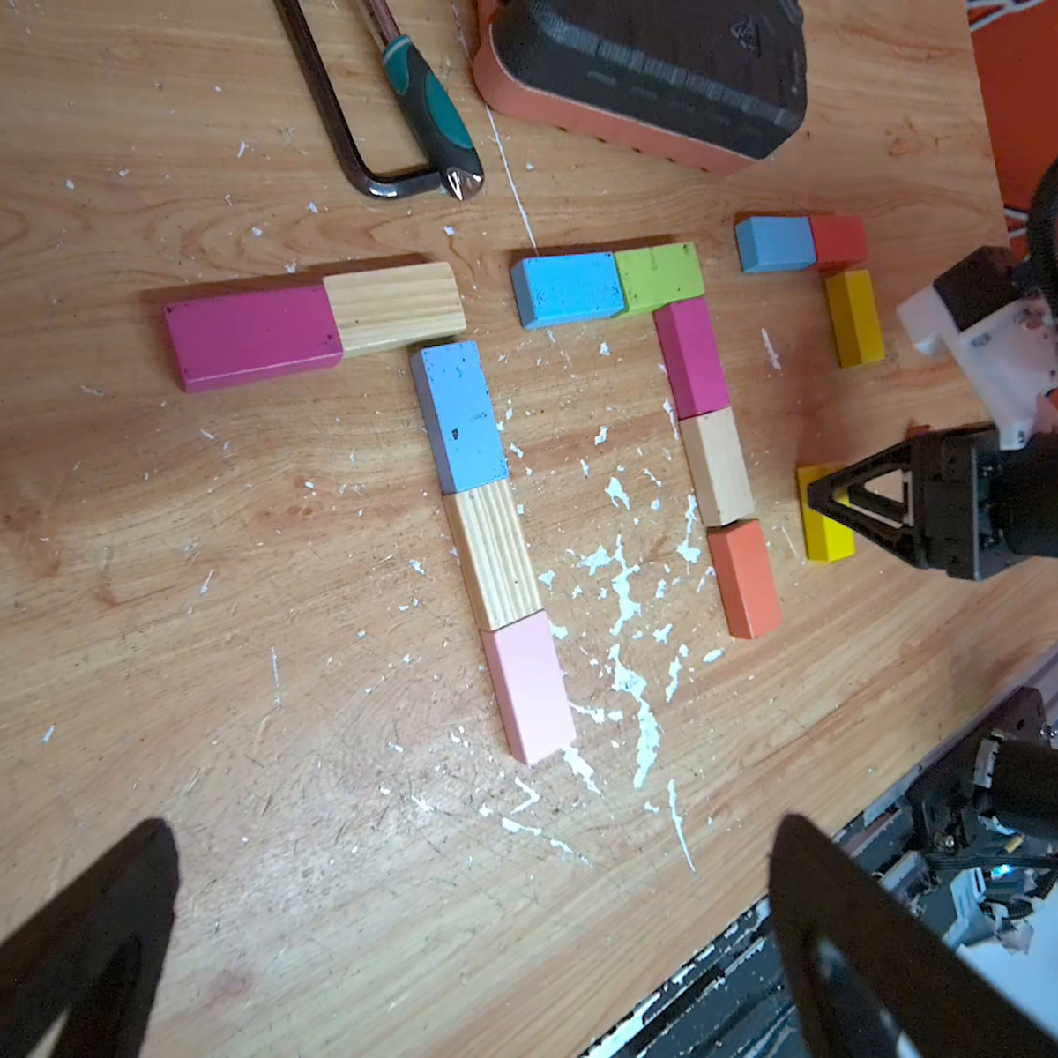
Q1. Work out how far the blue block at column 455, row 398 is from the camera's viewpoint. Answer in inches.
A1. 10.3 in.

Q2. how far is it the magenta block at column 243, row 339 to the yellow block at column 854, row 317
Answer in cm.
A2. 39.6 cm.

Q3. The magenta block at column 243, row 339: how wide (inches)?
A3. 1.2 in.

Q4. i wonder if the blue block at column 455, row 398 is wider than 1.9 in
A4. No.

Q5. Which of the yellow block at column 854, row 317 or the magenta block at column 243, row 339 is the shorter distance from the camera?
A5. The magenta block.

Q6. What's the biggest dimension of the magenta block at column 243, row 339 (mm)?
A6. 60 mm.

